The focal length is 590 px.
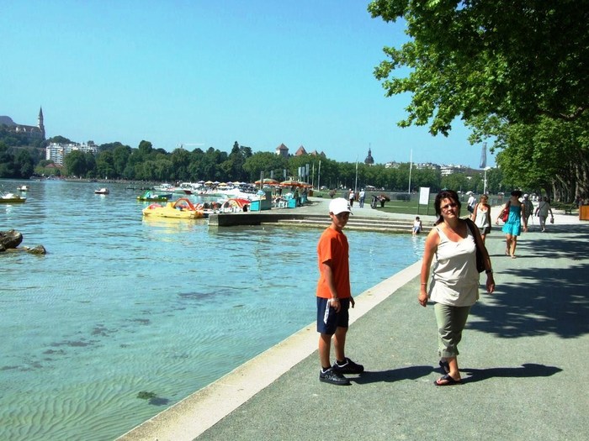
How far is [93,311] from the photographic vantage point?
977 cm

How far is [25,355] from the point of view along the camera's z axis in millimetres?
7258

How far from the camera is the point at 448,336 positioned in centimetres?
523

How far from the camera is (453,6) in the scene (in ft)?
31.9

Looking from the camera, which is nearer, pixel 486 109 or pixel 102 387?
pixel 102 387

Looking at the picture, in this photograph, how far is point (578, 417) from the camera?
4.49 metres

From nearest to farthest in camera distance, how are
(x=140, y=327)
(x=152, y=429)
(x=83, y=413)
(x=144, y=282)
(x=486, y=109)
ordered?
(x=152, y=429) → (x=83, y=413) → (x=140, y=327) → (x=144, y=282) → (x=486, y=109)

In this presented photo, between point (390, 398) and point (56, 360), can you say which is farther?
point (56, 360)

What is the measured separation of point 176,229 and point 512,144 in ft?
85.6

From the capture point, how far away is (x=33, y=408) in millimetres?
5625

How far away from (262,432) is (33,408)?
8.98 ft

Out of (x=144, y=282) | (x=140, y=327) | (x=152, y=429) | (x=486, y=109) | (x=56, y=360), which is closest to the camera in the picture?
(x=152, y=429)

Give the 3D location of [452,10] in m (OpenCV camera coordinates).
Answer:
(2.72, -3.63, 10.16)

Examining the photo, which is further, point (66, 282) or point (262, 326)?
point (66, 282)

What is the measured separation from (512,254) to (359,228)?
14001 mm

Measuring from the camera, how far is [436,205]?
5.46 meters

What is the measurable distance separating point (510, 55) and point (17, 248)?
1513cm

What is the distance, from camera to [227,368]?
6.83 m

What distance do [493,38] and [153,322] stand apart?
830cm

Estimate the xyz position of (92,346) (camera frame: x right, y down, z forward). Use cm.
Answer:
(-263, 165, 768)

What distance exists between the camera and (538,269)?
12.9 metres

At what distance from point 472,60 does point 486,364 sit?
8482mm

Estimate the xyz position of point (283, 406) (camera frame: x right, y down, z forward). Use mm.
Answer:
(-89, 1464, 4613)
